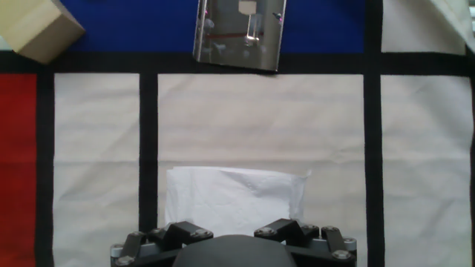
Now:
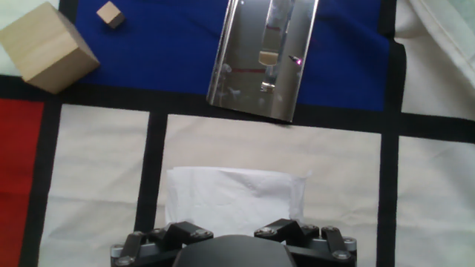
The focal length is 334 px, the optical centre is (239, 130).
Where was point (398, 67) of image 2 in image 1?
[376, 7]
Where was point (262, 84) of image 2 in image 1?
[246, 37]
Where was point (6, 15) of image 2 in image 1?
out of view
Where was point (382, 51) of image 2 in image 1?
out of view
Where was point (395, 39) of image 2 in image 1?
out of view
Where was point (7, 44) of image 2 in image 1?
out of view
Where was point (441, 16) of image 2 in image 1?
out of view
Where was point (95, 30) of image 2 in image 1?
out of view
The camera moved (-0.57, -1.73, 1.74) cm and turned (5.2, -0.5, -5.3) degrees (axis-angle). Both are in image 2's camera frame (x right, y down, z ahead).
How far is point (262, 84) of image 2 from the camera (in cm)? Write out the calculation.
Same point in image 1: (246, 37)
Lens distortion: small
With the camera's turn undone = (246, 37) rotated by (-5.2, 0.5, 5.3) degrees = (256, 70)
Disparity in y = 70 - 84 = -14 px
Pixels from centre = 70 - 130 = -60 px
Depth = (focal length * move down - pixels from centre * move ahead) / disparity = (334 * (-1.73) - (-60) * 1.74) / (-14) = (-577.82 - (-104.4)) / (-14) = -473.42 / (-14) = 33.8 cm
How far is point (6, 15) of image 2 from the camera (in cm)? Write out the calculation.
Same point in image 1: out of view, so can't triangulate
Estimated depth ~ 33.9 cm
